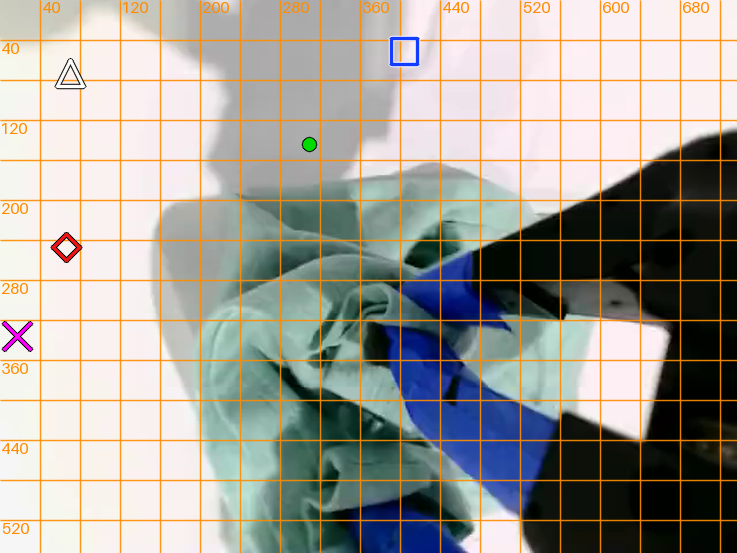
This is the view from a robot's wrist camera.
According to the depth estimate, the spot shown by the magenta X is 5 in from the camera.
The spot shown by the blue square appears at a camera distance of 7 in.
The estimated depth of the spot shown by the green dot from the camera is 6 in.
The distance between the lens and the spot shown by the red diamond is 5 in.
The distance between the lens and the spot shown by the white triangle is 5 in.
